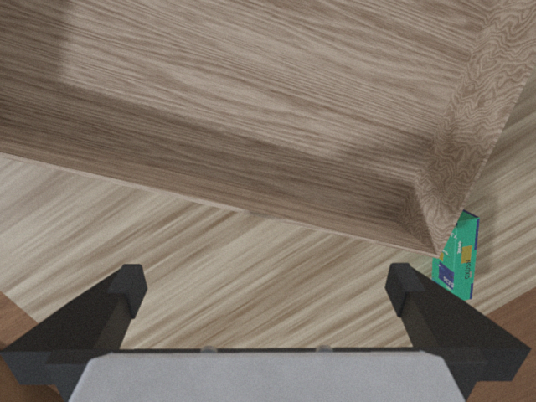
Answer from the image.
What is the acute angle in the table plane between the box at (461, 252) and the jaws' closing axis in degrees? 82
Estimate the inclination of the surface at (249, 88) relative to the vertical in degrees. 90
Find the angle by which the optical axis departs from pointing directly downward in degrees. 20
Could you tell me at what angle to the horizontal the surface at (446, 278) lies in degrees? 90
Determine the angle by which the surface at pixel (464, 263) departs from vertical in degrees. 90
